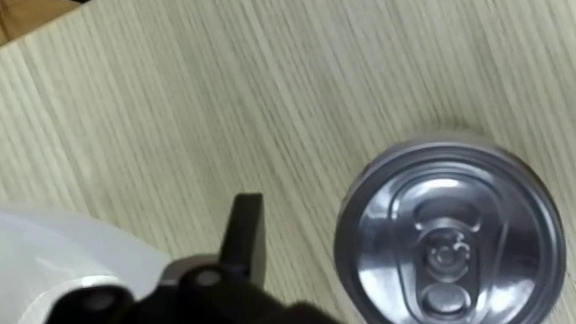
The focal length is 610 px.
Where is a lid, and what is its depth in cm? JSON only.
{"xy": [448, 234], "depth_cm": 14.6}
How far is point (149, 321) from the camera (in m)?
0.108
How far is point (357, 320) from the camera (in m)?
0.258
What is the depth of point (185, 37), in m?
0.265
